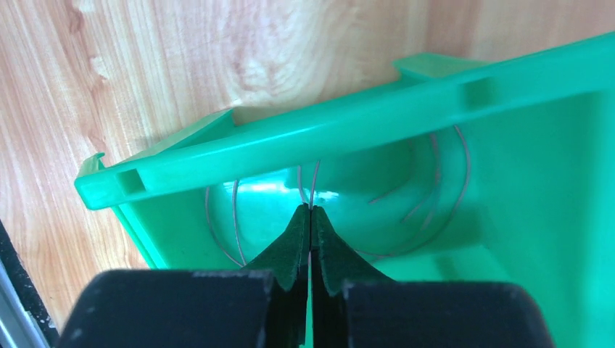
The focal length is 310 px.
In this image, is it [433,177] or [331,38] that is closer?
[331,38]

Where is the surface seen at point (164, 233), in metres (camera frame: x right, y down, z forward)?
(-0.067, 0.026, 0.140)

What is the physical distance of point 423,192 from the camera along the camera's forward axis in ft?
0.535

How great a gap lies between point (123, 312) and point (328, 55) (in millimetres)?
133

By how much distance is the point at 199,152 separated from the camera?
0.078 metres

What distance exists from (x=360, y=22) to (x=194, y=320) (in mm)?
136

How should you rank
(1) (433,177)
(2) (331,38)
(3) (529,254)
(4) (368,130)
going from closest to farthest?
(4) (368,130) < (3) (529,254) < (2) (331,38) < (1) (433,177)

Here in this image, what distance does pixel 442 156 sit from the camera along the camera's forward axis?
0.508 feet

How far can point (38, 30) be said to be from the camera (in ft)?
0.476

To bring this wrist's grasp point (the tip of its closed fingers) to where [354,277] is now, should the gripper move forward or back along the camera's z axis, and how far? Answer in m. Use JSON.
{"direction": "back", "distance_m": 0.076}

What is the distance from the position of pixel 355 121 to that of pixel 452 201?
0.115 meters

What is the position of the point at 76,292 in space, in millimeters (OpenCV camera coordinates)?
(-162, 79, 212)

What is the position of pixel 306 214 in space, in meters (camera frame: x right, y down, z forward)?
(-0.003, 0.016, 0.131)

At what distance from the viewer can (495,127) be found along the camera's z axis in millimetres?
122

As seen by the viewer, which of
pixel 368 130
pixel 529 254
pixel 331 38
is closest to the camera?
pixel 368 130

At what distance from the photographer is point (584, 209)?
8.3 cm

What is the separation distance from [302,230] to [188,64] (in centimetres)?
9.8

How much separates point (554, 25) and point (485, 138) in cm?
5.6

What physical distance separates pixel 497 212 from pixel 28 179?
24.9cm

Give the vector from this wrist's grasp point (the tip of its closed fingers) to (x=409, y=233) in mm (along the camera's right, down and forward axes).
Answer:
(55, 14, 24)

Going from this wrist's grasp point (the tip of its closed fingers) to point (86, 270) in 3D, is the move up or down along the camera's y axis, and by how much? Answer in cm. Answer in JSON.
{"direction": "down", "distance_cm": 4.4}

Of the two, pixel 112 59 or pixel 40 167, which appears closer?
pixel 112 59

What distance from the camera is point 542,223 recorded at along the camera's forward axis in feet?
0.339

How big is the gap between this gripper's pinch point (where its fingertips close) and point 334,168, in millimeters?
28

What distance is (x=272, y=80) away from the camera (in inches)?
5.82

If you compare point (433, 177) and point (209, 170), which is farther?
point (433, 177)

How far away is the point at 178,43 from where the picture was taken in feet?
0.471
